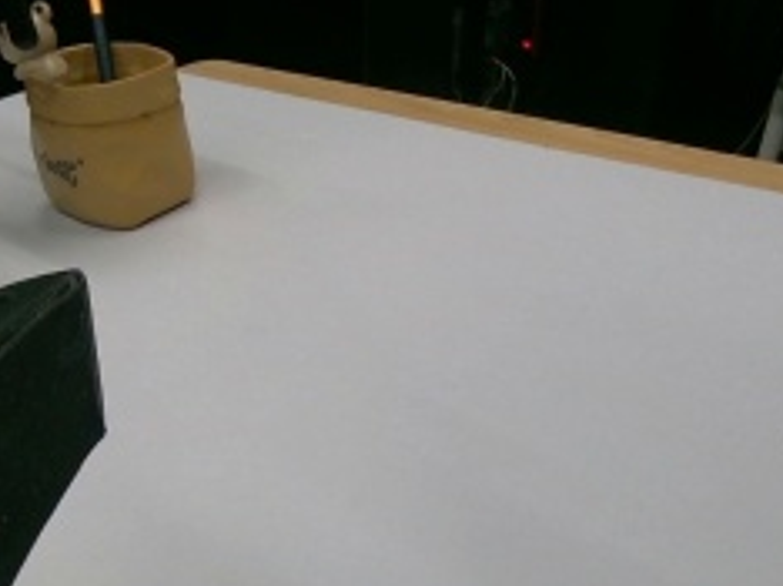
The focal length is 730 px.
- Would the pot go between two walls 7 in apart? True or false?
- True.
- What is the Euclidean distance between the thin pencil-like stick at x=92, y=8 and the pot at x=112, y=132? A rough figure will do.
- Best guess: 3 in.
